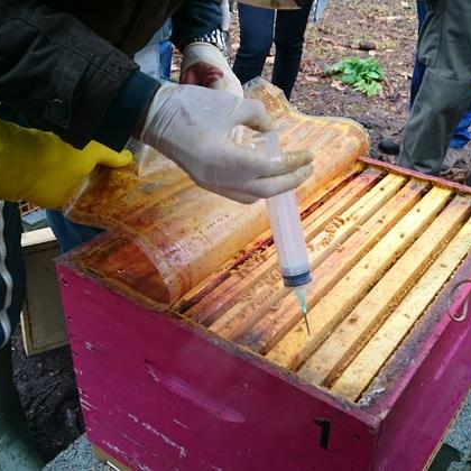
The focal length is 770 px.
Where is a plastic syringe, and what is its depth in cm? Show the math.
Location: (289, 237)
Edge pixels: (269, 131), (310, 333)
Apparent size = √((310 − 269)² + (333 − 131)²) = 206 px
Real size ≈ 22.2 cm
Depth = focal length × real size ÷ apparent size = 770 × 22.2 ÷ 206 = 83.0 cm
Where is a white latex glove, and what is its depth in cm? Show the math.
Location: (213, 144)
Edge pixels: (150, 105), (296, 186)
Apparent size = √((296 − 150)² + (186 − 105)²) = 167 px
Real size ≈ 17.3 cm
Depth = focal length × real size ÷ apparent size = 770 × 17.3 ÷ 167 = 79.8 cm
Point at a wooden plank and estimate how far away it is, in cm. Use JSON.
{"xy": [412, 307], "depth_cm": 87.8}
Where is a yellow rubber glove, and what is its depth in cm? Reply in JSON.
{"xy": [20, 162], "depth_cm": 85.3}
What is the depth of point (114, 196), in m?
0.911
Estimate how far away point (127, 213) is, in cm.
88.2
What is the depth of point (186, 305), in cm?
85.5
